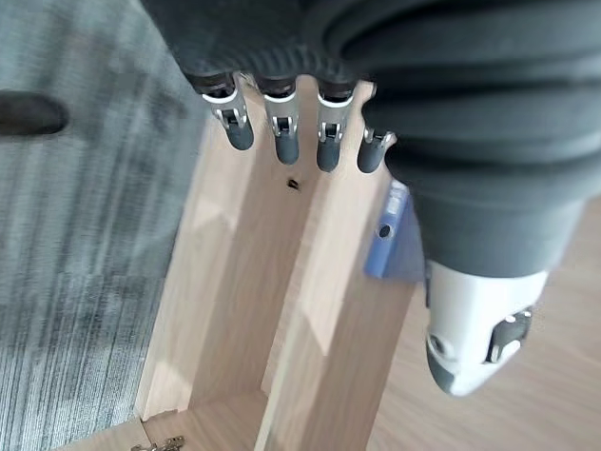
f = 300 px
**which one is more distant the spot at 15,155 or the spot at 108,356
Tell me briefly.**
Probably the spot at 108,356.

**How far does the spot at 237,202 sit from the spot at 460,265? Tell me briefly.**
roughly 73.4 cm

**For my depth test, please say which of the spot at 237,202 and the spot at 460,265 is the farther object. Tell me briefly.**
Looks like the spot at 237,202.

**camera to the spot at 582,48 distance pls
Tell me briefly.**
4.2 cm from the camera.

